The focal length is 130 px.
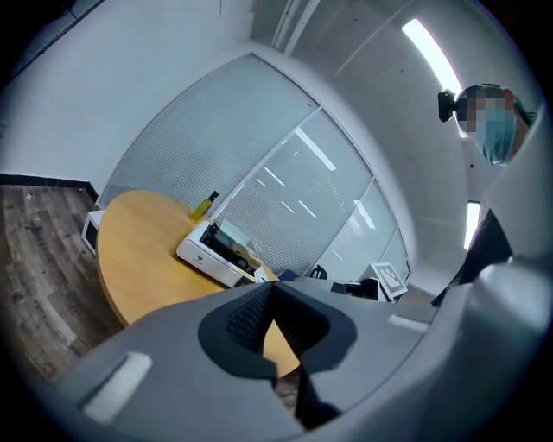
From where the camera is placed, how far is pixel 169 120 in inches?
31.20

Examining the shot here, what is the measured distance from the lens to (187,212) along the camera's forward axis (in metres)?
0.672

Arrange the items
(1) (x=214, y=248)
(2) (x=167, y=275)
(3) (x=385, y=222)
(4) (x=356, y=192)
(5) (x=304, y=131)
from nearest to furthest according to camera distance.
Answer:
(2) (x=167, y=275), (1) (x=214, y=248), (5) (x=304, y=131), (4) (x=356, y=192), (3) (x=385, y=222)

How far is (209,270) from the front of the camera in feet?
1.074

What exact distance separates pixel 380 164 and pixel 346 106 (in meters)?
0.925

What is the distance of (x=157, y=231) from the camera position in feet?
1.040

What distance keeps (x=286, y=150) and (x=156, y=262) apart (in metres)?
1.209

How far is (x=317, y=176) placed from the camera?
122.1 cm

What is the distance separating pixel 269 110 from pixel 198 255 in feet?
4.458

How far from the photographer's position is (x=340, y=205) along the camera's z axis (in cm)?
133.0

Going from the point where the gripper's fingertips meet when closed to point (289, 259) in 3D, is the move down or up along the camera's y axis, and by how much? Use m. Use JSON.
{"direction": "down", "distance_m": 0.330}

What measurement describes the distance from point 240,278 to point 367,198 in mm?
1723

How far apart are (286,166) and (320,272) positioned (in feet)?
3.398

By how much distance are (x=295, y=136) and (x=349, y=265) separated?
5.282ft

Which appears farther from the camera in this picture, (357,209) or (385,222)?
(385,222)

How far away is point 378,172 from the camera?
4.825 feet

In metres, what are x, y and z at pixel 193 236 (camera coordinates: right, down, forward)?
(-0.230, 0.045, 0.326)

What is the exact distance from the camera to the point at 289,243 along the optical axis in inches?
47.90

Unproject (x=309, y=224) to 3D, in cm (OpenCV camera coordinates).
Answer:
(33.3, 3.9, 125.0)

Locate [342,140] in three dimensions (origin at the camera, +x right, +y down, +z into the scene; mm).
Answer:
(769, -921, 1267)

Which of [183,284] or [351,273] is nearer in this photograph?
[183,284]

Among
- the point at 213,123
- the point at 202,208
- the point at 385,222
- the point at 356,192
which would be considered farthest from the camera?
the point at 385,222

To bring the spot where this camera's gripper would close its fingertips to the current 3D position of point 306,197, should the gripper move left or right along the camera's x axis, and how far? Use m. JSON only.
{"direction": "right", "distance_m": 0.283}

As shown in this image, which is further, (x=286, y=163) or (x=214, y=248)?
(x=286, y=163)

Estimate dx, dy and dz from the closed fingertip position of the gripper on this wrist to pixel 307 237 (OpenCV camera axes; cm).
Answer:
(30.2, 12.2, 114.8)

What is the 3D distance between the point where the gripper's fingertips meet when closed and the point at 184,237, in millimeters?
467

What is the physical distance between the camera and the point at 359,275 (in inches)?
61.72
